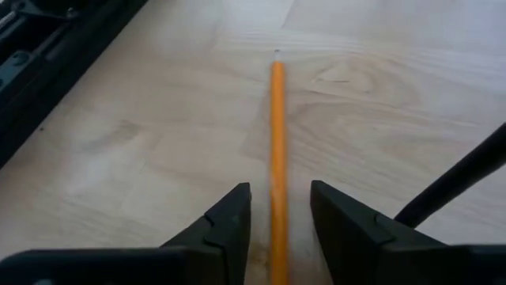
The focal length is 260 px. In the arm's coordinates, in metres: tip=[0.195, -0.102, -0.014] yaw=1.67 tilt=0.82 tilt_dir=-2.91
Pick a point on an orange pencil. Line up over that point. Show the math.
Orange pencil: at (276, 150)
Where the gripper would land: (278, 190)
Offset right in the image ≈ 0.000 m
Offset up in the image ≈ 0.019 m
Image right, in the arm's axes = (cos(yaw), sin(yaw)) = (cos(1.67), sin(1.67)) = (-0.099, 0.995)
Image up, in the arm's axes = (-sin(yaw), cos(yaw)) = (-0.995, -0.099)
Move = offset right · image right + offset up · image up = 0.000 · (-0.099, 0.995) + 0.019 · (-0.995, -0.099) = (-0.019, -0.002) m
Target = tip + move = (0.195, -0.102) + (-0.019, -0.002) = (0.176, -0.104) m
Length of the move = √((-0.019)² + (-0.002)²) = 0.019 m
Lined up to begin with (within 0.02 m)? 0.019 < 0.02, so yes
